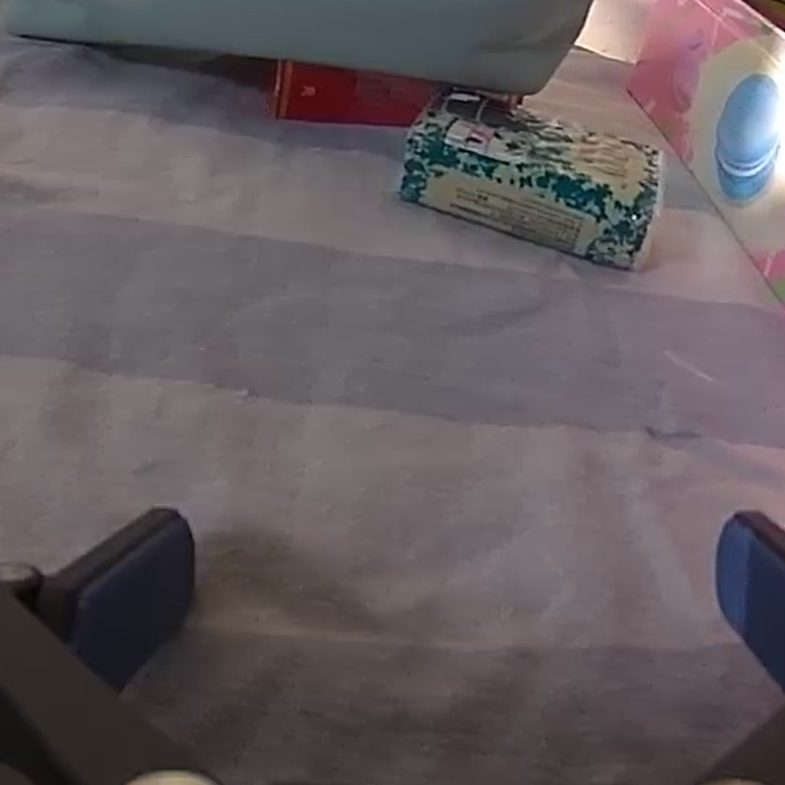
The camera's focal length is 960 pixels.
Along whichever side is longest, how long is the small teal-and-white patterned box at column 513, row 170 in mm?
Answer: 75 mm
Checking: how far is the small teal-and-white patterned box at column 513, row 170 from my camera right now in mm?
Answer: 271 mm
